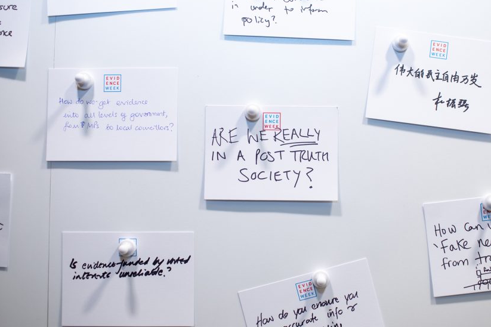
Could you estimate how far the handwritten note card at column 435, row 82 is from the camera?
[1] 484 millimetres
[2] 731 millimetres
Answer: [1]
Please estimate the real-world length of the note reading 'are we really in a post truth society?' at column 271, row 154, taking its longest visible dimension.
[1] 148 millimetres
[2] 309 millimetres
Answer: [1]
